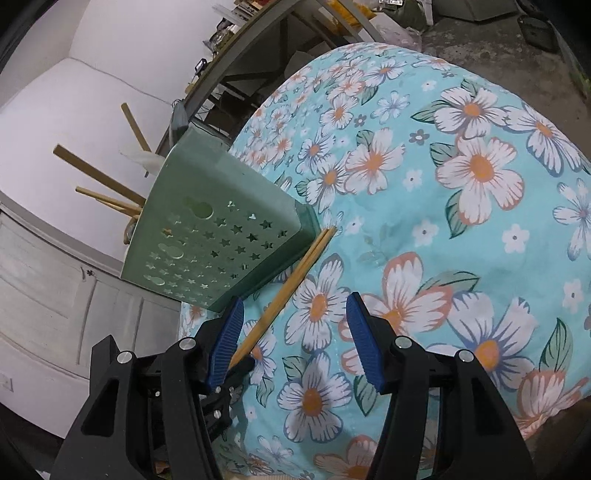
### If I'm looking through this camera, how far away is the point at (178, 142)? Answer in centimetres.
12.7

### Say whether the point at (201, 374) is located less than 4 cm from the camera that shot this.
No

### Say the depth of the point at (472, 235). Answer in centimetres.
10.1

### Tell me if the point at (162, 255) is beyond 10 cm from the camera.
Yes

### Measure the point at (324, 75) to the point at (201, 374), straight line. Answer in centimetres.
46.8

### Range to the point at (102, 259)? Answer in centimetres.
112.8

